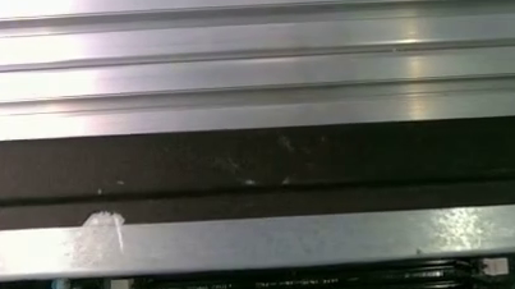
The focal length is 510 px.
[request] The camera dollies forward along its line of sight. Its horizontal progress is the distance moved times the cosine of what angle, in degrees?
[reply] 87
